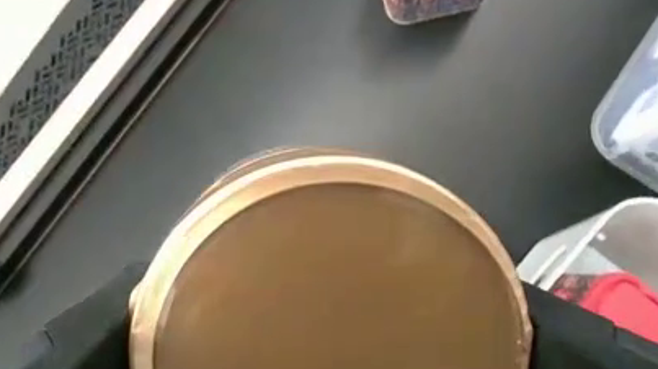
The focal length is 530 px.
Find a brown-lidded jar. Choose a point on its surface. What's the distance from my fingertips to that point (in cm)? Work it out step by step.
Where the fingertips would meet: pixel (307, 288), depth ≈ 11.0 cm
Brown-lidded jar: pixel (330, 315), depth ≈ 7.8 cm
Forward = object depth - fingertip depth = 7.8 - 11.0 = -3.2 cm
Right of the fingertips ≈ 0.1 cm
Down from the fingertips ≈ -0.1 cm
Straight-line distance = √(forward² + right² + down²) = √((-3.2)² + 0.1² + (-0.1)²) = 3.2 cm
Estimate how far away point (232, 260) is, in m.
0.078
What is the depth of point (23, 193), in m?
0.325
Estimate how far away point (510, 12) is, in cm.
34.5
